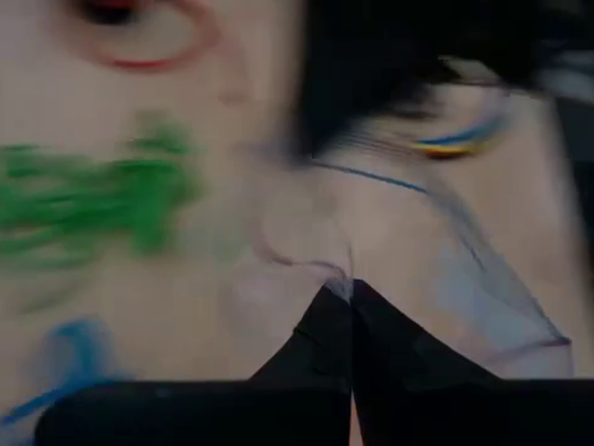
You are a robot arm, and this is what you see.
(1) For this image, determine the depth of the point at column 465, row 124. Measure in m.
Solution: 0.415 meters
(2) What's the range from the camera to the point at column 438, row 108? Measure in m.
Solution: 0.414 meters
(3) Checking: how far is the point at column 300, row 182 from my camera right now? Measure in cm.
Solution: 34.3 centimeters
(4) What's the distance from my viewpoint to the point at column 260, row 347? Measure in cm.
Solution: 28.4 centimeters
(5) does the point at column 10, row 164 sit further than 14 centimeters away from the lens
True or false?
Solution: true
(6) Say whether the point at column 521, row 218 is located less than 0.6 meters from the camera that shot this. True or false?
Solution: true
